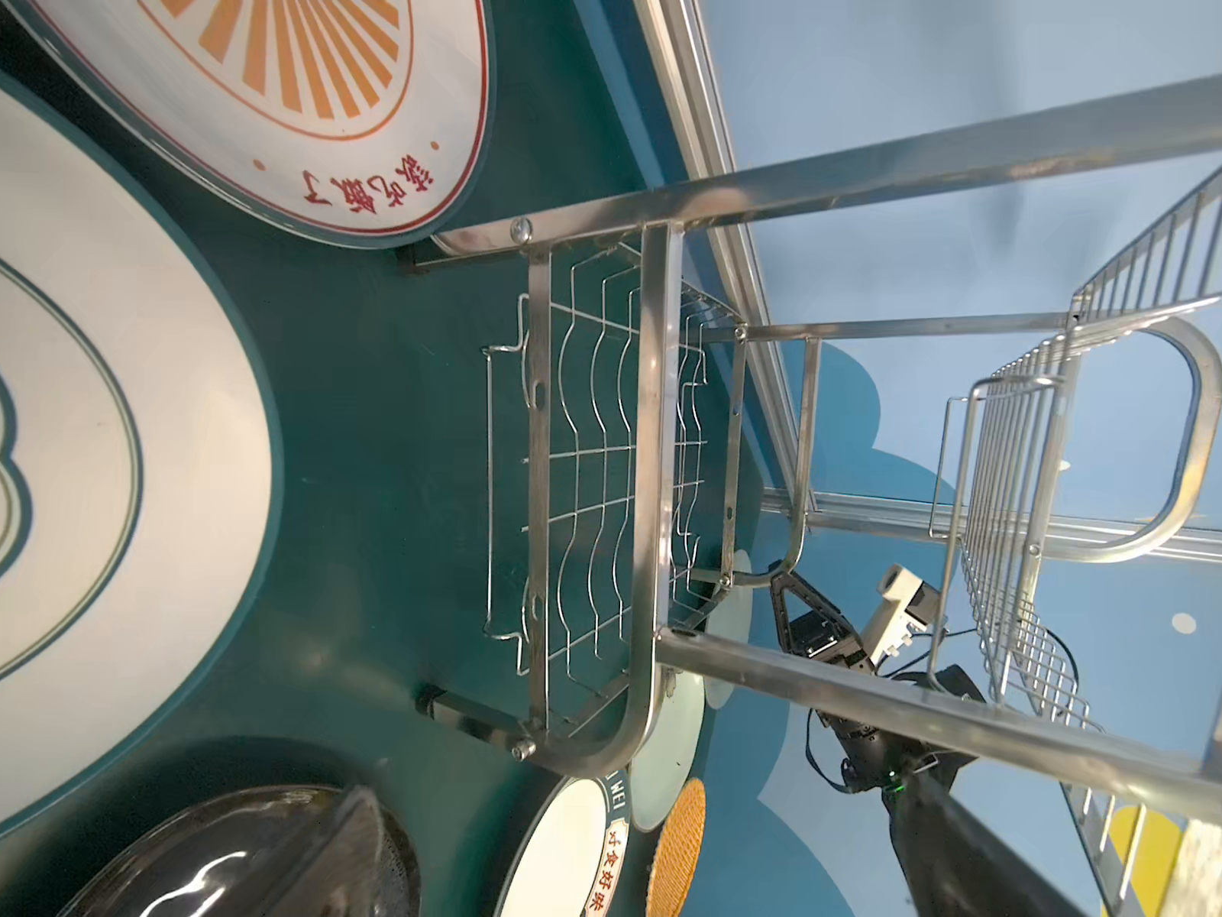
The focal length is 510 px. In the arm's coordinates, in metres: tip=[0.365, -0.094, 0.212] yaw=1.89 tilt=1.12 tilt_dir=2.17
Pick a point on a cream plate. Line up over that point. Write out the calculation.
Cream plate: at (97, 501)
Going straight down, the gripper lands at: (171, 604)
Gap right in the picture: about -0.010 m
Gap up in the picture: about 0.036 m
Picture right, in the arm's axes = (cos(yaw), sin(yaw)) = (cos(1.89), sin(1.89)) = (-0.314, 0.949)
Picture up, in the arm's axes = (-sin(yaw), cos(yaw)) = (-0.949, -0.314)
Move = gap right * picture right + gap up * picture up = -0.010 * (-0.314, 0.949) + 0.036 * (-0.949, -0.314) = (-0.031, -0.021) m
Target = tip + move = (0.365, -0.094) + (-0.031, -0.021) = (0.334, -0.115) m
Distance to move = sqrt((-0.031)^2 + (-0.021)^2) = 0.037 m
Lined up already (within 0.02 m)? 0.037 >= 0.02, so no
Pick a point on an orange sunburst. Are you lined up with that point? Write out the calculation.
Orange sunburst: at (311, 62)
Going straight down, the gripper lands at: (171, 604)
Gap right in the picture: about 0.076 m
Gap up in the picture: about 0.186 m
Picture right, in the arm's axes = (cos(yaw), sin(yaw)) = (cos(1.89), sin(1.89)) = (-0.314, 0.949)
Picture up, in the arm's axes = (-sin(yaw), cos(yaw)) = (-0.949, -0.314)
Move = gap right * picture right + gap up * picture up = 0.076 * (-0.314, 0.949) + 0.186 * (-0.949, -0.314) = (-0.200, 0.014) m
Target = tip + move = (0.365, -0.094) + (-0.200, 0.014) = (0.165, -0.080) m
Distance to move = sqrt((-0.200)^2 + 0.014^2) = 0.200 m
Lined up (within 0.02 m)? 0.200 >= 0.02, so no
